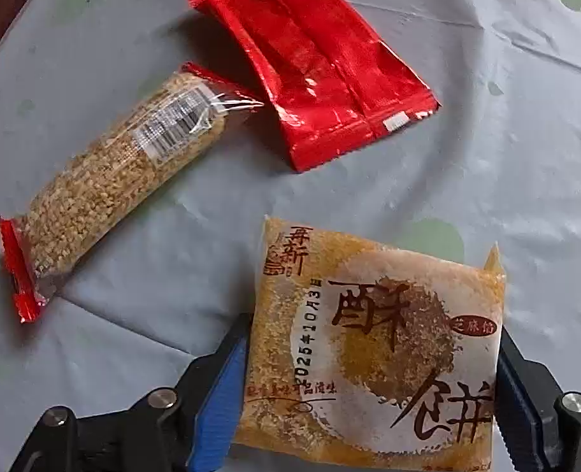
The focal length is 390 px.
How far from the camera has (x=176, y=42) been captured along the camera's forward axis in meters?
0.167

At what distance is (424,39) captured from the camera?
155mm

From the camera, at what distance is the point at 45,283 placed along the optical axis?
12.2 cm

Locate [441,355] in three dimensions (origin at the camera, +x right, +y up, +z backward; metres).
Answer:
(0.038, -0.032, -0.095)

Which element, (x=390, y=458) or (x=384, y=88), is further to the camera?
(x=384, y=88)

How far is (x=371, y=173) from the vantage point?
13.8cm

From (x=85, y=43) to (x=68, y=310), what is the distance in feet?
0.460

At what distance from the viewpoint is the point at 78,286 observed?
0.446 ft

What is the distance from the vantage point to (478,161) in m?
0.135

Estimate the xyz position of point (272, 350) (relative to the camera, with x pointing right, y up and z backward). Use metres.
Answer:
(-0.006, -0.032, -0.107)

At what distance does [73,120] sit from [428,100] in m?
0.159

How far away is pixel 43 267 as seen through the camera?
120mm

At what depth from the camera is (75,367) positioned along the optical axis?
0.415 feet

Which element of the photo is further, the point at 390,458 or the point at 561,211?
the point at 561,211

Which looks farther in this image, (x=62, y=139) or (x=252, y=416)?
(x=62, y=139)

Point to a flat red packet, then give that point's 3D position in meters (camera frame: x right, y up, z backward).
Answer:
[308, 60], at (0.005, 0.067, -0.141)

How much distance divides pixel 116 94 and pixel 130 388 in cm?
12.5

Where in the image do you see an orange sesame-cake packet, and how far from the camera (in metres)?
(378, 341), 0.100 metres

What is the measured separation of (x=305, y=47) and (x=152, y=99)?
0.206 feet
